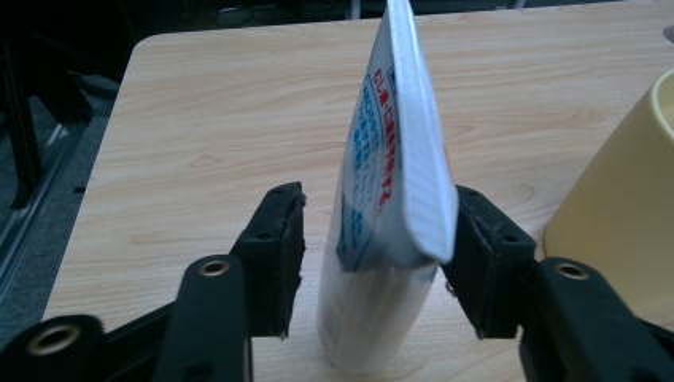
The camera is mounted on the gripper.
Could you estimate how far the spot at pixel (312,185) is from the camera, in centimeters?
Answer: approx. 23.0 cm
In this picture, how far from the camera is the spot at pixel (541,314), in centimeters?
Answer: approx. 6.5 cm
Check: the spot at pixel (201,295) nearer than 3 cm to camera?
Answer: no
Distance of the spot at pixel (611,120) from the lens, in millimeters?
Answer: approx. 275 mm
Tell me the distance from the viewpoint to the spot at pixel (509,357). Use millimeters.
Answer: approx. 169 mm
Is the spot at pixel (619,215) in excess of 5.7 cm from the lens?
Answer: yes
